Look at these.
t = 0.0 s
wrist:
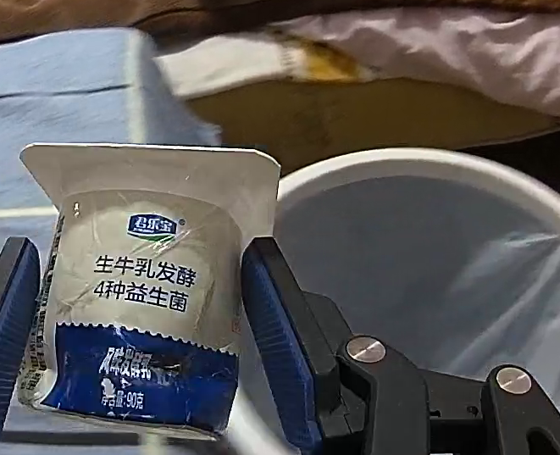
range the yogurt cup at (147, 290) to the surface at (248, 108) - 61.4 cm
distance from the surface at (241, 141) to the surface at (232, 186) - 61.6 cm
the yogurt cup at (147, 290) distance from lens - 10.2 cm
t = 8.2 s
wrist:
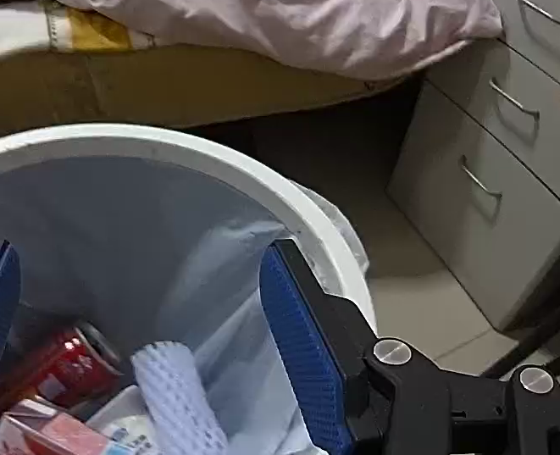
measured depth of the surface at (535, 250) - 73.6 cm
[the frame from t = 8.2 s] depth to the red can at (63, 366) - 28.3 cm
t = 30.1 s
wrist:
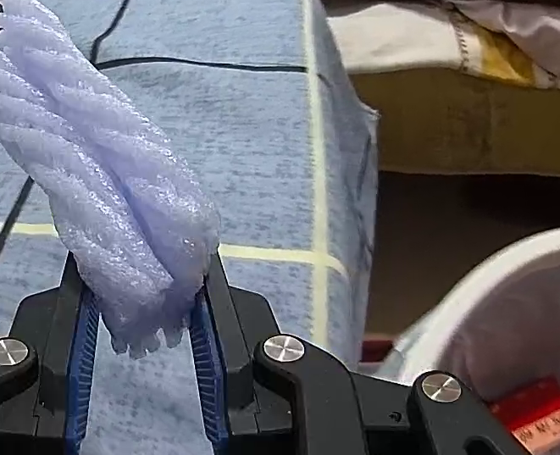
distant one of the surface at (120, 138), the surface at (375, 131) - The surface at (375, 131)
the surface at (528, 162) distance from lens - 64.6 cm
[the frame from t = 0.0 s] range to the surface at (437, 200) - 34.2 cm
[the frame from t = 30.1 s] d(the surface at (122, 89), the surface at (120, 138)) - 24.7 cm
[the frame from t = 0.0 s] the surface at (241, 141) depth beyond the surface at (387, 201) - 37.7 cm
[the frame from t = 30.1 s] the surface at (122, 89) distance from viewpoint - 32.5 cm
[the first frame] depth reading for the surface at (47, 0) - 65.0 cm
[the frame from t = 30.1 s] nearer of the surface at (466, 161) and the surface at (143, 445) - The surface at (143, 445)
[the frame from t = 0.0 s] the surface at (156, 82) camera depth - 48.2 cm
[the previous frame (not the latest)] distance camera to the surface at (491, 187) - 78.9 cm
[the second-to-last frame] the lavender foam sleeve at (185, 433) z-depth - 25.8 cm
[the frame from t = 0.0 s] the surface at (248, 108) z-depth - 69.1 cm
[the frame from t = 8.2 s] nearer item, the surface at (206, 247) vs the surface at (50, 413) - The surface at (50, 413)
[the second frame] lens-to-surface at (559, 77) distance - 61.4 cm
